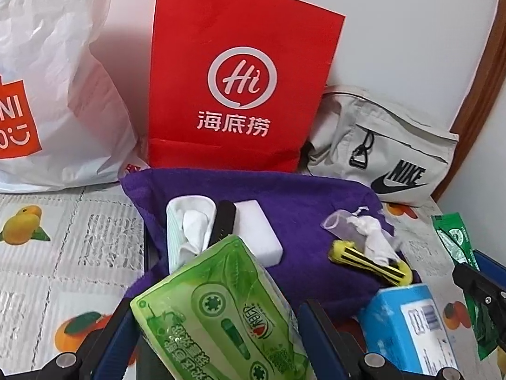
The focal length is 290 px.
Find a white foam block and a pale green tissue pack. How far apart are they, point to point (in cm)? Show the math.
White foam block: pixel (253, 228), depth ≈ 31.1 cm
Pale green tissue pack: pixel (218, 321), depth ≈ 10.5 cm
Offset across the image ≈ 5.2 cm
Depth offset = 31.1 - 10.5 = 20.6 cm
Straight-line distance = √(offset across the image² + depth offset²) = √(5.2² + 20.6²) = 21.2 cm
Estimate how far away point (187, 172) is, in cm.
36.2
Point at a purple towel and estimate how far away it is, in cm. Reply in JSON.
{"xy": [295, 203], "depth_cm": 40.7}
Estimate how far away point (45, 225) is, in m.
0.305
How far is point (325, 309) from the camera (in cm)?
25.9
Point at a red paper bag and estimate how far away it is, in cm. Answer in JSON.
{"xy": [241, 60], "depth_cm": 29.7}
